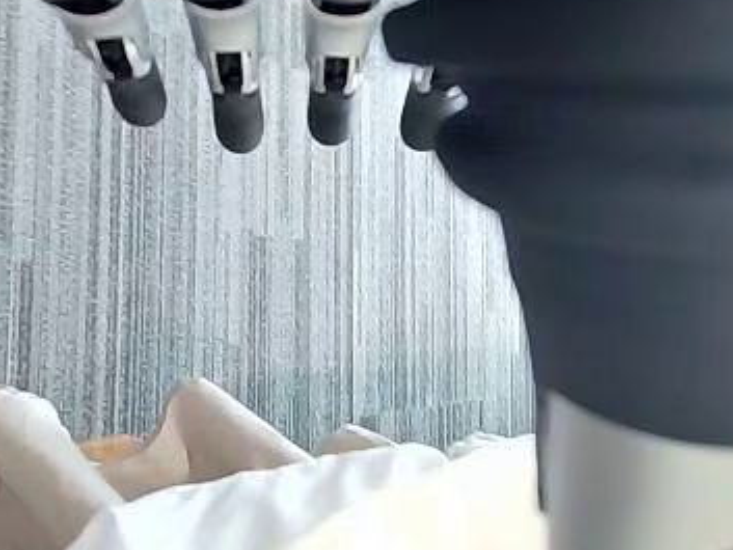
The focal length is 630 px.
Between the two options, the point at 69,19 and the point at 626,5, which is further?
the point at 69,19

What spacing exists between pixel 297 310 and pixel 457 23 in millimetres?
742

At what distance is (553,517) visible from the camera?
78mm

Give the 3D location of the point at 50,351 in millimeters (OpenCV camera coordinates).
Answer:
(-288, 70, 554)

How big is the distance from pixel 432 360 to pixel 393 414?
11.2 centimetres

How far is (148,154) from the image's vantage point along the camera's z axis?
0.617 m

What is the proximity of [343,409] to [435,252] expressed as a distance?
28.4 cm

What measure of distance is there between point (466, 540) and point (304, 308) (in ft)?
1.763

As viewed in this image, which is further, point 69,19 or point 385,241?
point 385,241

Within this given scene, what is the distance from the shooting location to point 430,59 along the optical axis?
60 millimetres

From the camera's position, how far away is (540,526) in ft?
0.989

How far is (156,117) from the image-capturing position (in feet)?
0.597

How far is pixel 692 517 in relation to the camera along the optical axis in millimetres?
67

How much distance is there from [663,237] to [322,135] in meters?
0.146

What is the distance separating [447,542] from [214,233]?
0.488 metres

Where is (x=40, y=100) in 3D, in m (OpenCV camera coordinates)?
(-0.296, -0.158, 0.532)

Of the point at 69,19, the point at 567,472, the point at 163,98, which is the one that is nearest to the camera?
the point at 567,472

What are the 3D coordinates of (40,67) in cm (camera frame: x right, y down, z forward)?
(-29.6, -18.8, 53.0)

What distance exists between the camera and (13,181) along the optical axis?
52.1cm

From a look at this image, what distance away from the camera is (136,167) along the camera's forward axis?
0.608m

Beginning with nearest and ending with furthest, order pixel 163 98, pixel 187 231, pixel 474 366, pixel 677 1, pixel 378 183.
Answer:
pixel 677 1, pixel 163 98, pixel 187 231, pixel 378 183, pixel 474 366

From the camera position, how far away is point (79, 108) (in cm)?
55.9

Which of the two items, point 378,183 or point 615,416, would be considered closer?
point 615,416
